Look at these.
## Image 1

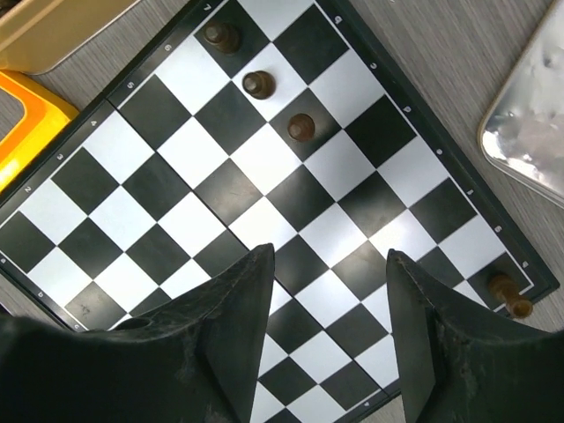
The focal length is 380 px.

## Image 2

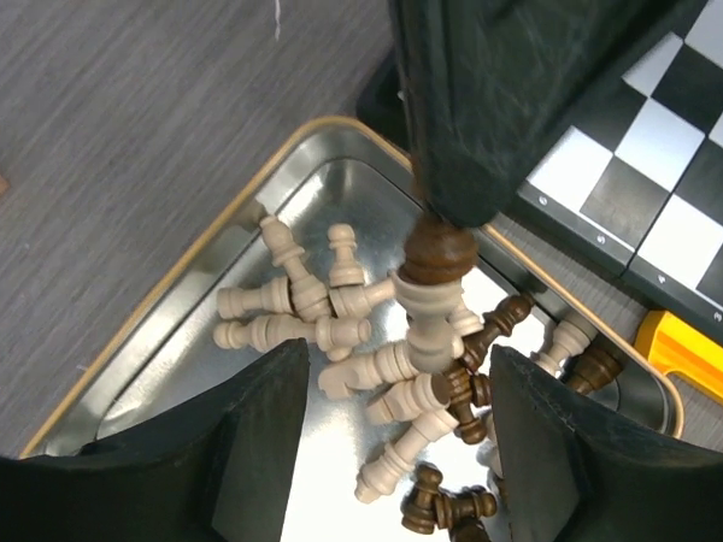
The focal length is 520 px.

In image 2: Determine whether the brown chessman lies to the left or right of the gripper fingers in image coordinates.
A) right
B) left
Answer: A
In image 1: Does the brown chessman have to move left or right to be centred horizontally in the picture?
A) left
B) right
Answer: A
